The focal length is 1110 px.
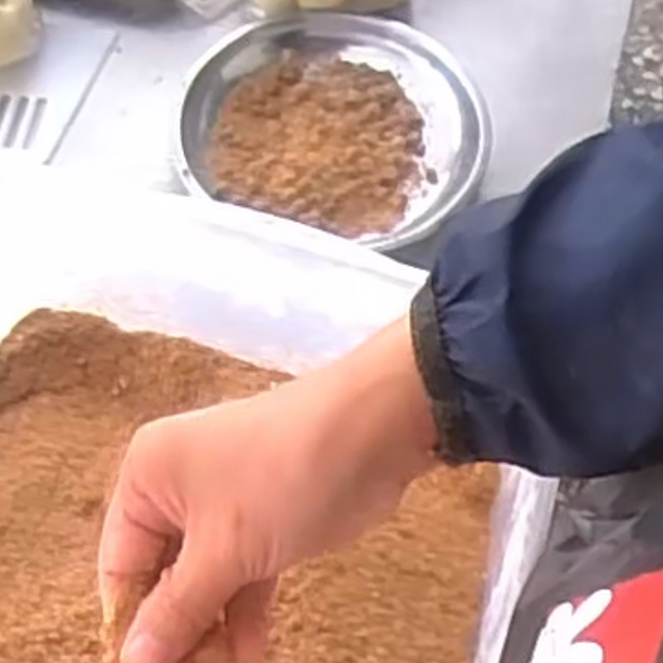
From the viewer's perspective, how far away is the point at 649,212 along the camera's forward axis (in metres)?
0.341

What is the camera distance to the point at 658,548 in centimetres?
29.0

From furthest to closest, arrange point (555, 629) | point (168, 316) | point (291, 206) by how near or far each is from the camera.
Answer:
point (291, 206), point (168, 316), point (555, 629)

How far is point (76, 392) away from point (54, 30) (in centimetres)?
29.5

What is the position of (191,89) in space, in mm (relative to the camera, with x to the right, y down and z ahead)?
(-86, -150, 678)

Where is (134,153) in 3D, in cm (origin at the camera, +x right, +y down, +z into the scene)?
(-12.1, -11.0, 67.4)

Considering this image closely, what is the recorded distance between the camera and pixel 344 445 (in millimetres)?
345

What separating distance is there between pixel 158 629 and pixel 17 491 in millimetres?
168

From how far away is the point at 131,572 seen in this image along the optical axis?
1.197ft

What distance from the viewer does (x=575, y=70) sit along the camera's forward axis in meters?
0.751

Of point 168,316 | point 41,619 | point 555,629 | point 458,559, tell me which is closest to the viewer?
point 555,629

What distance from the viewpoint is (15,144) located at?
26.70 inches

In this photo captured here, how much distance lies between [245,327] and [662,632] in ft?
0.980

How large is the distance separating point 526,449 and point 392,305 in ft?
0.425

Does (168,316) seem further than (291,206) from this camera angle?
No

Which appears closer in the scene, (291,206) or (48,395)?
(48,395)

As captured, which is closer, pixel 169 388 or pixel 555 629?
pixel 555 629

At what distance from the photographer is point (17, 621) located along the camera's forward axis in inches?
16.99

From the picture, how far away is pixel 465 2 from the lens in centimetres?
77.0

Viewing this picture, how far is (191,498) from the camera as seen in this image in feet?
1.142

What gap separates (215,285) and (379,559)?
141 mm

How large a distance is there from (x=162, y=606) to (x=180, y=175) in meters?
0.344

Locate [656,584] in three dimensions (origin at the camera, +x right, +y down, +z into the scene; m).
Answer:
(0.078, 0.061, 0.277)
